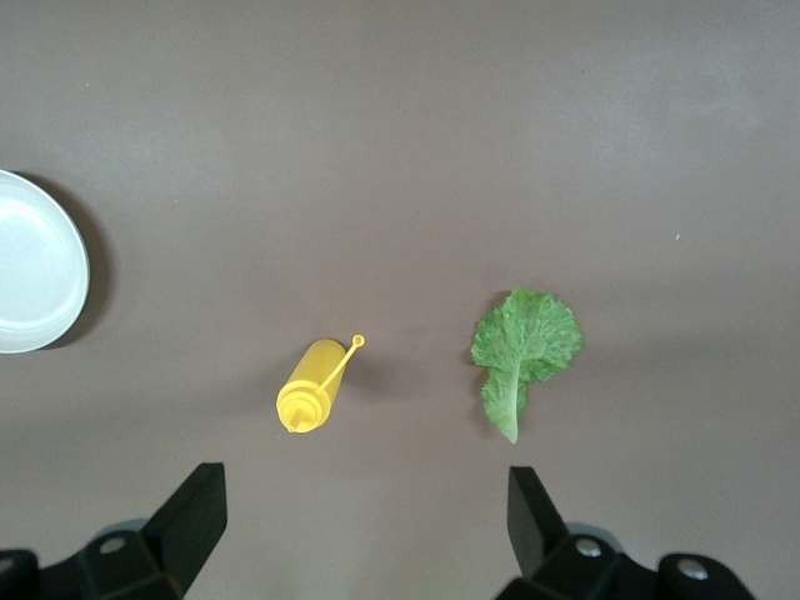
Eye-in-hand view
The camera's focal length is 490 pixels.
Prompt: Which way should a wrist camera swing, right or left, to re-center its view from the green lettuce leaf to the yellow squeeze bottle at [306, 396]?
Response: left

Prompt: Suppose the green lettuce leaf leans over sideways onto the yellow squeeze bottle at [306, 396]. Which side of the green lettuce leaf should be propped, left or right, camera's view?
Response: left

